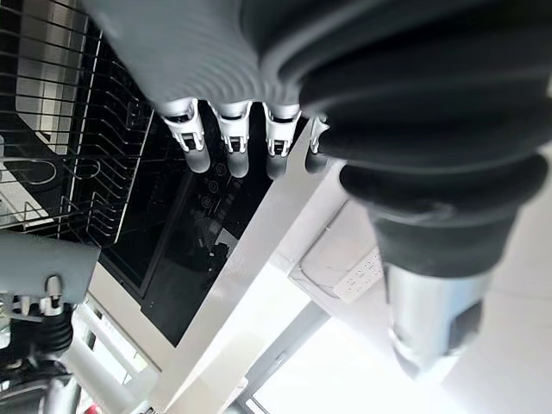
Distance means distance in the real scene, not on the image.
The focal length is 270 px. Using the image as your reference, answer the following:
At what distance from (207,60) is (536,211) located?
2.423ft

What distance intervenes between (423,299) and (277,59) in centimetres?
7.4

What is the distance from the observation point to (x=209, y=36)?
0.061 m

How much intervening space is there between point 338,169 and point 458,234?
0.602 ft

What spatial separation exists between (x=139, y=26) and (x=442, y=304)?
0.102 m

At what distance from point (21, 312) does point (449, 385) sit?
0.947 meters

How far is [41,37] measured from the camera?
0.371 meters

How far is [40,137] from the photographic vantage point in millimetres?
441

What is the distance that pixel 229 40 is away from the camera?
0.062 meters

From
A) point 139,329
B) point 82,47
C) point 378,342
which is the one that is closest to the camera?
point 82,47

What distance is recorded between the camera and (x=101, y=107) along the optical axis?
37.5cm

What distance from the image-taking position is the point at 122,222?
0.432 meters

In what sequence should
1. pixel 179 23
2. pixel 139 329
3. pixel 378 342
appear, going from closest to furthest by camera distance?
1. pixel 179 23
2. pixel 139 329
3. pixel 378 342

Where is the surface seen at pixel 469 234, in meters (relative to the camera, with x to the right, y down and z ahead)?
(0.043, 0.003, 0.061)

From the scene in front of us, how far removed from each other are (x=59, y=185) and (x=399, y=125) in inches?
22.24

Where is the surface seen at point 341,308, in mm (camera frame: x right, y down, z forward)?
(193, 273, 861)

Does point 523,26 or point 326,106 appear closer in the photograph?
point 523,26

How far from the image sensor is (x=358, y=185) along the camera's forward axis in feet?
0.221

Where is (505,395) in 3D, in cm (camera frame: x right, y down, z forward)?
(56.8, 43.7, 67.4)

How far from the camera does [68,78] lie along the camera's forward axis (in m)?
0.378

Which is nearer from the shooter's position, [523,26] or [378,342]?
[523,26]

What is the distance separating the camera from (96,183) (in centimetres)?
42.8

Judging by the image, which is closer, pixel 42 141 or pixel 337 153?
pixel 337 153
